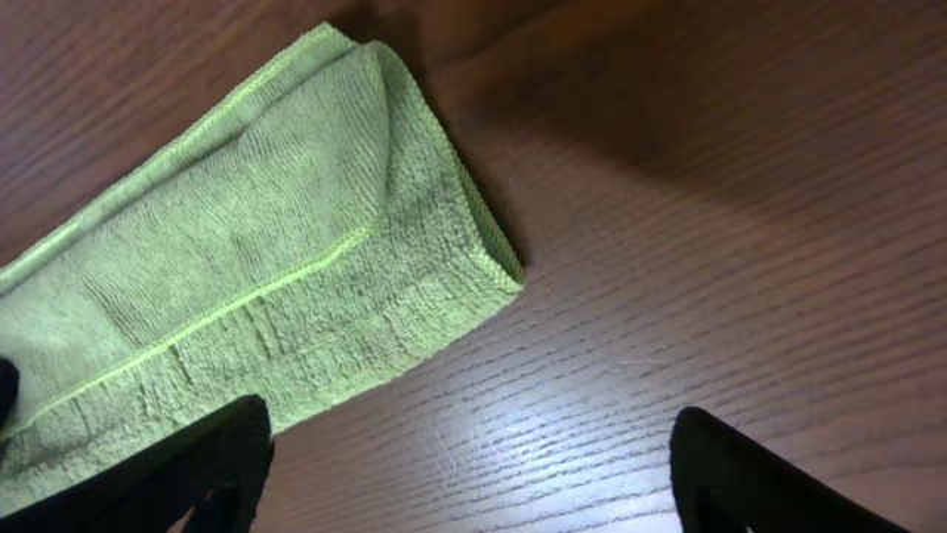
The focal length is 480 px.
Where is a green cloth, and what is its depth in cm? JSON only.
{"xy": [287, 259], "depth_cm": 18.4}
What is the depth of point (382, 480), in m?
0.21
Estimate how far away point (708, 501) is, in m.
0.08
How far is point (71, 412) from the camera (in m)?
0.24
